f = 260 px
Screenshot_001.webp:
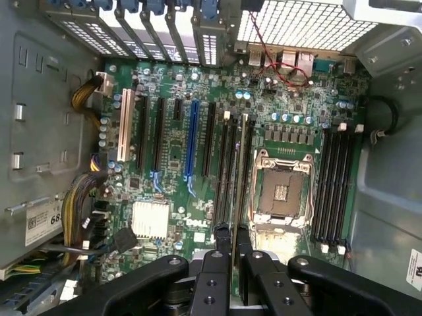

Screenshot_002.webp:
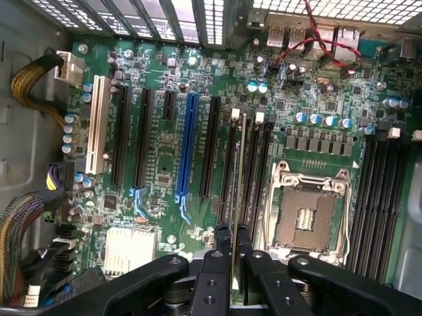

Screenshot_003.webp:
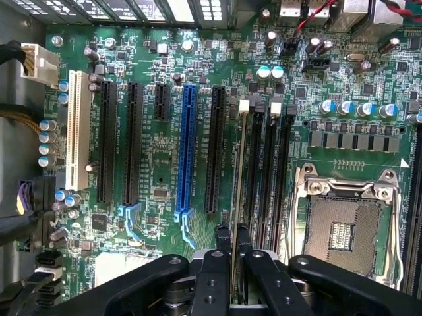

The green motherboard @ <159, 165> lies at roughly 196 millimeters from the camera.
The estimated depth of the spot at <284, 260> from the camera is 191 millimeters.
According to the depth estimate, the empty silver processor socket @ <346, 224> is 186 millimeters from the camera.
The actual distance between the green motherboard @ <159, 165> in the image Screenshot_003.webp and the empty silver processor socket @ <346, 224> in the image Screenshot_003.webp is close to 144 millimeters.
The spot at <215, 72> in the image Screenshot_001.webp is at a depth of 315 millimeters.
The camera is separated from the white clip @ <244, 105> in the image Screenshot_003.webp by 171 millimeters.
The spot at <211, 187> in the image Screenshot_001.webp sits 324 millimeters from the camera.
